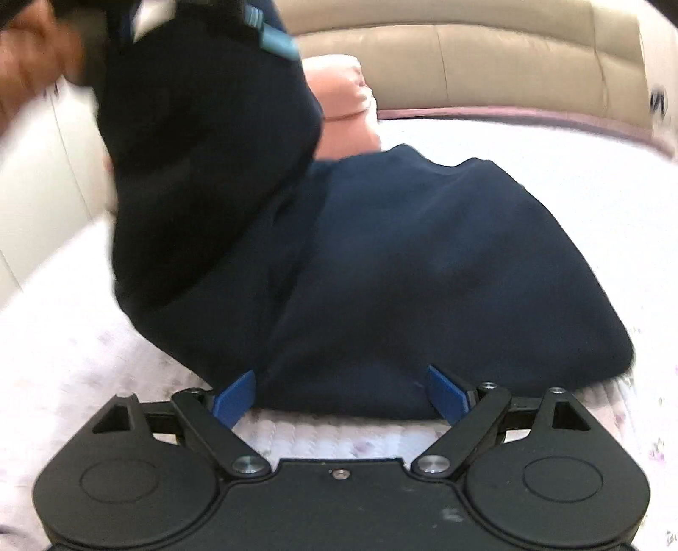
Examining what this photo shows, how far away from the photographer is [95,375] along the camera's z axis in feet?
0.77

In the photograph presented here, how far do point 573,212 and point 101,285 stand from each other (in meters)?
0.69

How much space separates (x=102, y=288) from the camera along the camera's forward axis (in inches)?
14.65

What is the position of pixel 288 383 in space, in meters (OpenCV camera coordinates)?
(-0.028, 0.042, 0.158)

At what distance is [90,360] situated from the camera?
25.4cm

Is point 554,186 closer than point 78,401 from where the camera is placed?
No

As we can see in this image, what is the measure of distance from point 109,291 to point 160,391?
0.25 meters

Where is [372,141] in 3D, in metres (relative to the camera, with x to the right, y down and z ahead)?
(0.055, -0.304, 0.550)

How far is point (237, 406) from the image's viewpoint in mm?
109

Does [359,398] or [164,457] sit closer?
[164,457]

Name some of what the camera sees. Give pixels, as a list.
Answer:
- dark navy garment [423, 271]

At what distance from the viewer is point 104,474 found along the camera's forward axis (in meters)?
0.04

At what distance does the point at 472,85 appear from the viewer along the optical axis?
80.4 cm

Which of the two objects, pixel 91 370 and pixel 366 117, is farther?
pixel 366 117

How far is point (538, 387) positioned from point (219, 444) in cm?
14.0

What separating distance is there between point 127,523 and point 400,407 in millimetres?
125

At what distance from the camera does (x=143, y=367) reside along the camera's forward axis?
23.7 centimetres

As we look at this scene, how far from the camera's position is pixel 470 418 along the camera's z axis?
0.07 metres
